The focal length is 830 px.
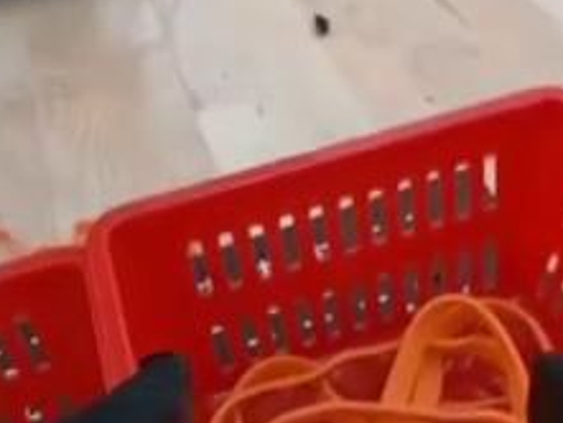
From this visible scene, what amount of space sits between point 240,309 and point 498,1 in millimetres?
422

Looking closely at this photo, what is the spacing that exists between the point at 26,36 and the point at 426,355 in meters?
0.47

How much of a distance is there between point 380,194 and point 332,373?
0.150 feet

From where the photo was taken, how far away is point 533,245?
203 millimetres

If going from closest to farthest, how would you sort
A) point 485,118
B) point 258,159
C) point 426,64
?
point 485,118 < point 258,159 < point 426,64

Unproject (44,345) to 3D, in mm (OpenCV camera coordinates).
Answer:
(-52, 29, 178)

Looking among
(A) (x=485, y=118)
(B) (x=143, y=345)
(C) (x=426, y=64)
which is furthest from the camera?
(C) (x=426, y=64)

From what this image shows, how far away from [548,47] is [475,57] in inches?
1.80

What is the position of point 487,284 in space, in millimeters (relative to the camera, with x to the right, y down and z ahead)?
(53, 19, 210)

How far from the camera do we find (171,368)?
0.10 m

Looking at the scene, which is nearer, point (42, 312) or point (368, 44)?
point (42, 312)

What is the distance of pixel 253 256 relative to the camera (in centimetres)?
18.8

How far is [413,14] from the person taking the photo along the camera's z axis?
0.55m

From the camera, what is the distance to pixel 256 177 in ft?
0.59

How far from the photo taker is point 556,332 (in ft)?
0.66

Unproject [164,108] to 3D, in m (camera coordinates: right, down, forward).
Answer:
(-0.072, -0.063, 0.512)

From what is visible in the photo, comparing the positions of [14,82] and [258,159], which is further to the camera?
[14,82]

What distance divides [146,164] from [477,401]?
321 millimetres

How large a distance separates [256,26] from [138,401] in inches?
19.54

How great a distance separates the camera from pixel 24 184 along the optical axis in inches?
18.82

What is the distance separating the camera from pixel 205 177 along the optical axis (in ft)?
1.53

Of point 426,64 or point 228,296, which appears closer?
point 228,296

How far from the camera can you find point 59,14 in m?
0.60
